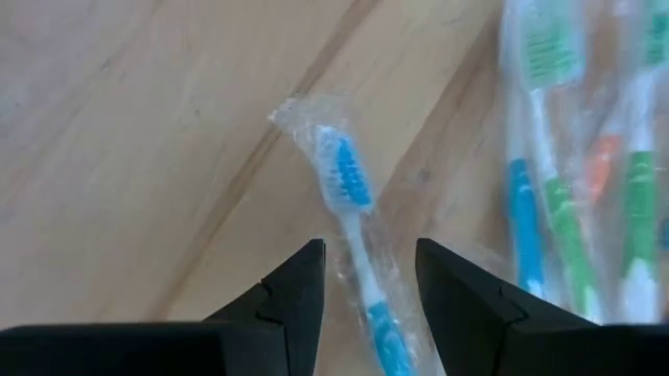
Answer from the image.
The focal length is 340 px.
**Determine the left-right offset of the wrapped blue-and-white toothbrush at (353, 226) from the fingertips.**
Taken left-right from the claw, the wrapped blue-and-white toothbrush at (353, 226) is located 0.4 centimeters left.

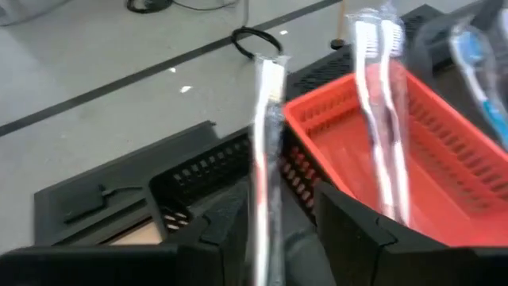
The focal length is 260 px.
**Determine the left-right offset of the wrapped white toothbrush at (266, 136) from the fingertips.**
Taken left-right from the claw, the wrapped white toothbrush at (266, 136) is located 0.4 centimeters left.

